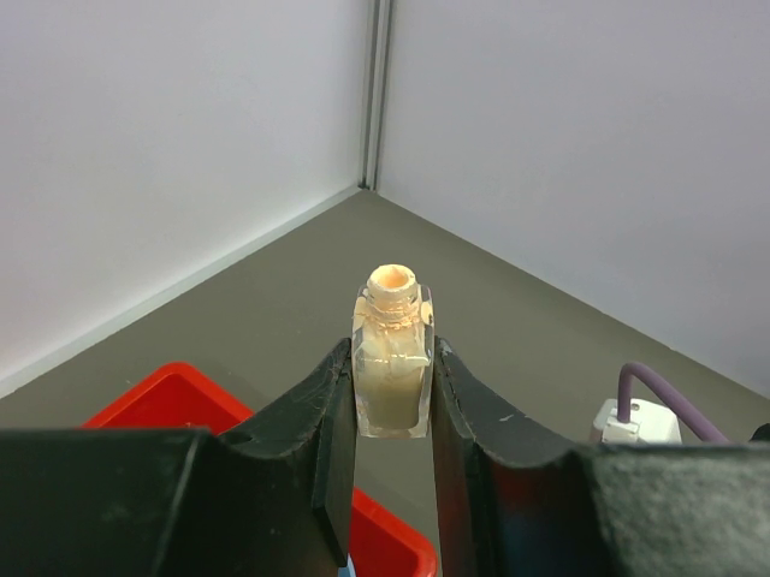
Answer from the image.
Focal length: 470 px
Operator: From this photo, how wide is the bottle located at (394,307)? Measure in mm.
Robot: 19mm
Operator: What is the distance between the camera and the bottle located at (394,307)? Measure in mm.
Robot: 113mm
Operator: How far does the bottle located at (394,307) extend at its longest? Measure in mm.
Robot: 46mm
